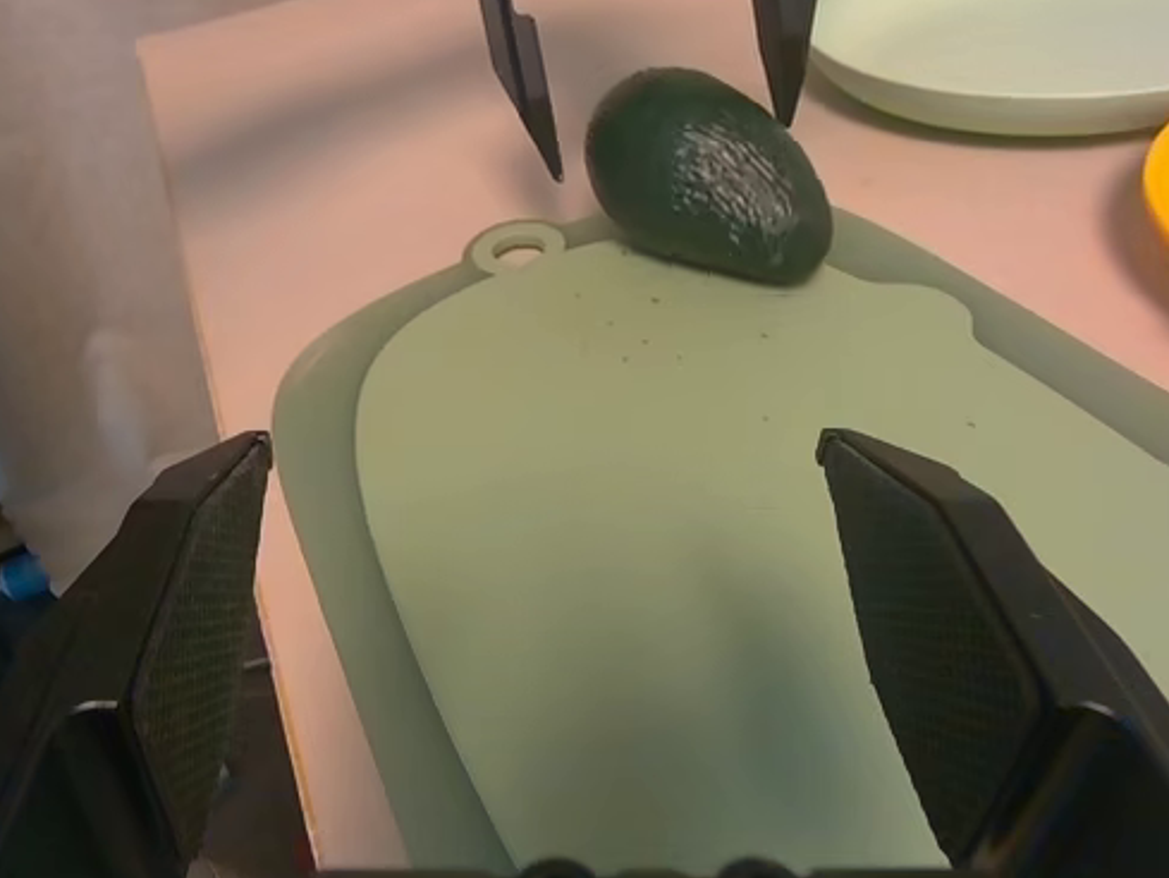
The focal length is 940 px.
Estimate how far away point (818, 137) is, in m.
0.392
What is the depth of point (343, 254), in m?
0.385
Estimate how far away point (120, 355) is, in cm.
116.8
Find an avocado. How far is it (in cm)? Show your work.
Pixel: (706, 183)
Edges: (589, 133), (831, 214)
Size in the image = √((831 − 589)² + (214 − 133)²) = 255 px
True size ≈ 8.8 cm
Distance from the camera = focal length × true size / size in the image = 940 × 8.8 / 255 = 32.4 cm
